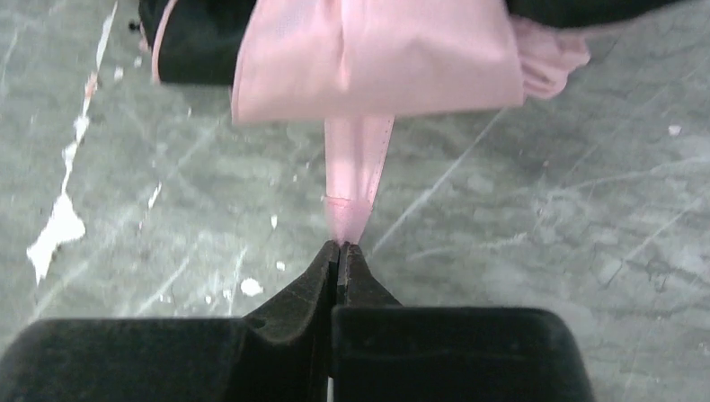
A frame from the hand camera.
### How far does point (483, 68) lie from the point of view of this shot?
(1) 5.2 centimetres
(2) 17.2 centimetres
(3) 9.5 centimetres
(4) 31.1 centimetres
3

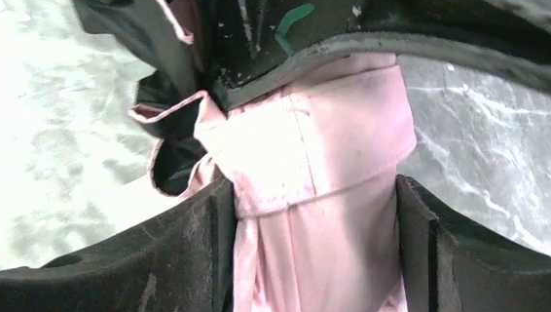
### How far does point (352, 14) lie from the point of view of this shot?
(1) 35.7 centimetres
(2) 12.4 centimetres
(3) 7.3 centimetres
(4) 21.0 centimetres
3

